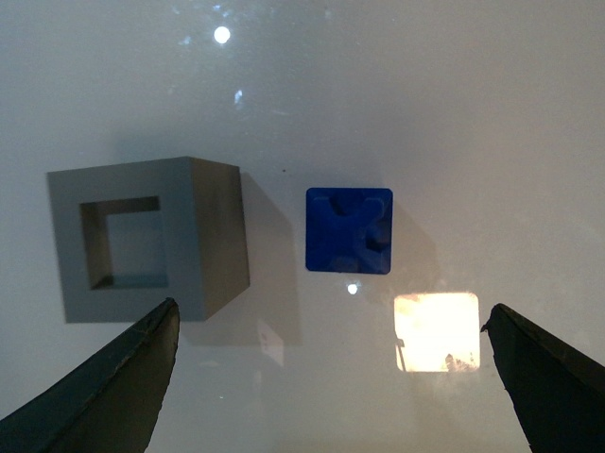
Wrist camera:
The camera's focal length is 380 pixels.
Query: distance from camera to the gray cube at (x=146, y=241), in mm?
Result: 220 millimeters
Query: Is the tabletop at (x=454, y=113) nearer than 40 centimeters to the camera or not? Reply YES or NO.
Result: YES
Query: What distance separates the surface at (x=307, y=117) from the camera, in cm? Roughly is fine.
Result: 26 centimeters
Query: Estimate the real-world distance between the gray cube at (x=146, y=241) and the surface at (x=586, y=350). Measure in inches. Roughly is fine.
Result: 11 inches
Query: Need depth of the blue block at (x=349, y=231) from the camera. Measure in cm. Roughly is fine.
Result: 18 centimeters
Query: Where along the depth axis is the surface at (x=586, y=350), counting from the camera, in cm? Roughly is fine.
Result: 24 centimeters
